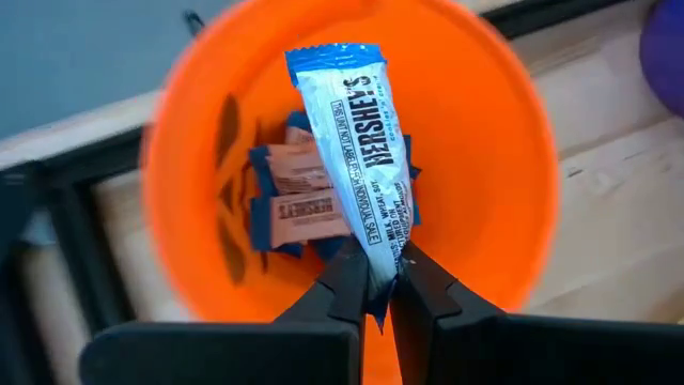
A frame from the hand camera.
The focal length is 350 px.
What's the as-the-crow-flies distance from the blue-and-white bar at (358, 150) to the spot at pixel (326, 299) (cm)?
4.6 centimeters
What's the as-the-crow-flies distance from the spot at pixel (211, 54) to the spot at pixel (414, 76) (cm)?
9.1 centimeters
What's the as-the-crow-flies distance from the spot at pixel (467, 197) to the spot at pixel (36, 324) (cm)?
26.1 centimeters
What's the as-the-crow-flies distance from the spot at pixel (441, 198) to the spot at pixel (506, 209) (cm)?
4.6 centimeters
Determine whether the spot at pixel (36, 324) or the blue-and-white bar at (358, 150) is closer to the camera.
the blue-and-white bar at (358, 150)
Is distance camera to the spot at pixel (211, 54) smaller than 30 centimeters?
yes
